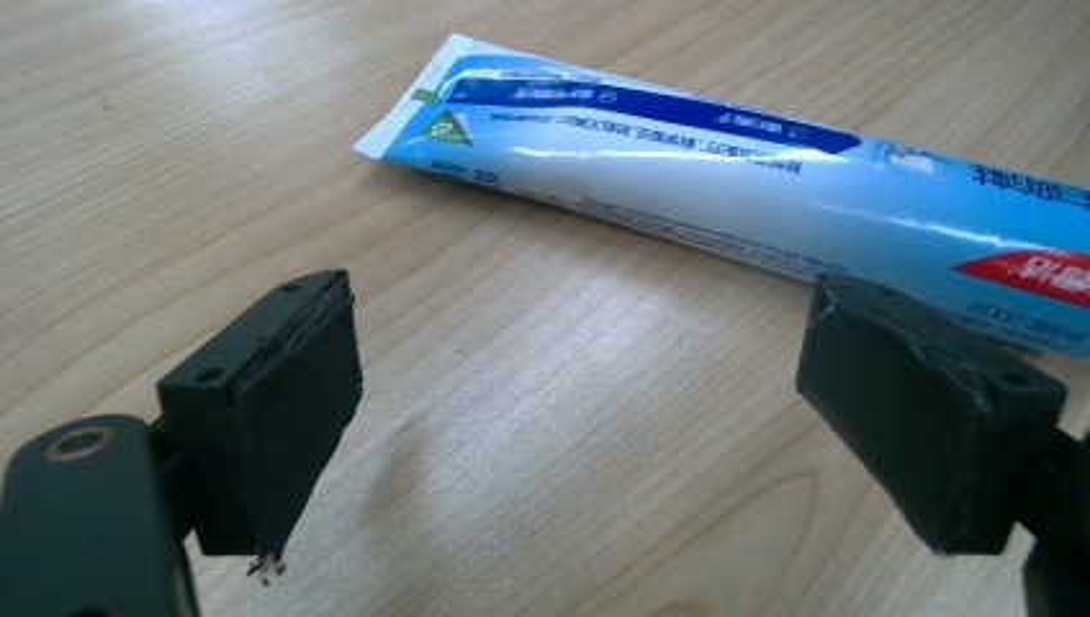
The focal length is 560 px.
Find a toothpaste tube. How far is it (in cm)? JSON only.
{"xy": [803, 199], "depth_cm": 12.8}
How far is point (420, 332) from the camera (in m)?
0.139
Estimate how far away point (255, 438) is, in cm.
6.8
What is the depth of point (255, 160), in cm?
16.3
